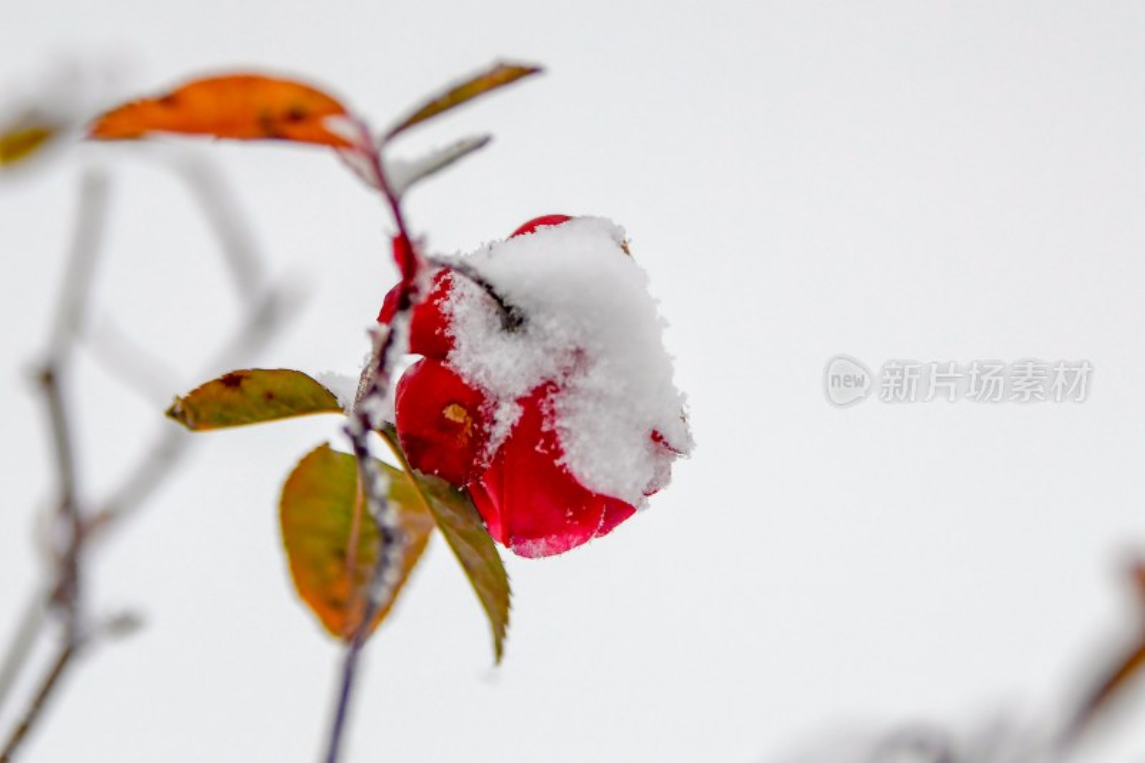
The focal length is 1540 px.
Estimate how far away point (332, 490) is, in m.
0.26
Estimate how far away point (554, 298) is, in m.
0.24
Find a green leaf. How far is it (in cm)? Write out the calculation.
Position in the image: (464, 543)
Endpoints: (392, 431), (504, 649)
Size in the image = √((504 − 392)² + (649 − 431)²) = 245 px
Real size ≈ 3.9 cm
Distance from the camera = focal length × real size / size in the image = 1540 × 3.9 / 245 = 24.5 cm
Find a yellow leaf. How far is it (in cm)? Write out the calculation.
Position in the image: (342, 537)
Endpoints: (328, 445), (352, 637)
Size in the image = √((352 − 328)² + (637 − 445)²) = 193 px
Real size ≈ 3.2 cm
Distance from the camera = focal length × real size / size in the image = 1540 × 3.2 / 193 = 25.5 cm
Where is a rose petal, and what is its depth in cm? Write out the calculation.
Position in the image: (540, 490)
Endpoints: (518, 401), (568, 548)
Size in the image = √((568 − 518)² + (548 − 401)²) = 155 px
Real size ≈ 2.5 cm
Distance from the camera = focal length × real size / size in the image = 1540 × 2.5 / 155 = 24.8 cm
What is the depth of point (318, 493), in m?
0.26
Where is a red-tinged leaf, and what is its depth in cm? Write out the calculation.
Position in the image: (231, 112)
Endpoints: (93, 123), (345, 109)
Size in the image = √((345 − 93)² + (123 − 109)²) = 252 px
Real size ≈ 3.3 cm
Distance from the camera = focal length × real size / size in the image = 1540 × 3.3 / 252 = 20.2 cm
